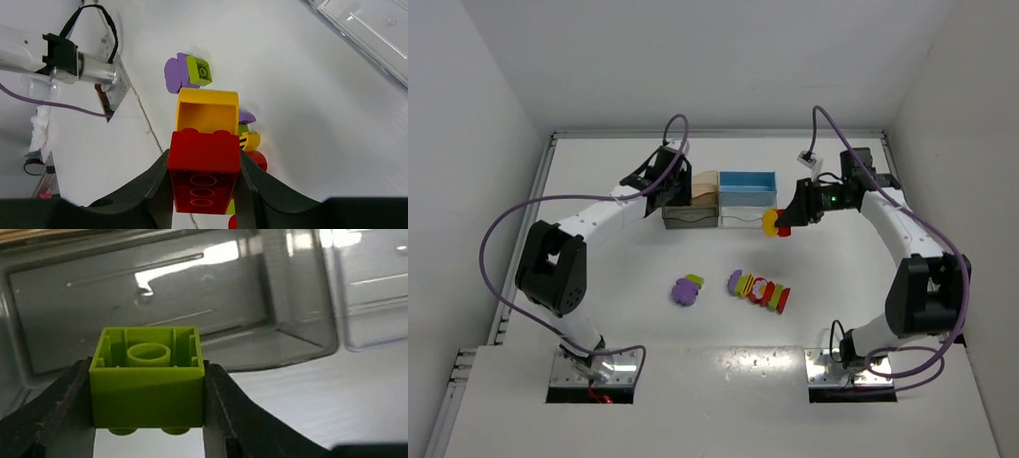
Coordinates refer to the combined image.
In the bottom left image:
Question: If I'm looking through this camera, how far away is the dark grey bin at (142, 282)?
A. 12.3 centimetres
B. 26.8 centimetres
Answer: B.

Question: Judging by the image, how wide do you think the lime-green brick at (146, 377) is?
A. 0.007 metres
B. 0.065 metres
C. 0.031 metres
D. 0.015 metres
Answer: C.

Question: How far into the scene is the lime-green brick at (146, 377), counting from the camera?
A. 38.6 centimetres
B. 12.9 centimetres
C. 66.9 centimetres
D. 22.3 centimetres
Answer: B.

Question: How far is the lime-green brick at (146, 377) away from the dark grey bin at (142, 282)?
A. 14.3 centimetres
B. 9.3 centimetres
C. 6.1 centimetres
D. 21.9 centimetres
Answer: A.

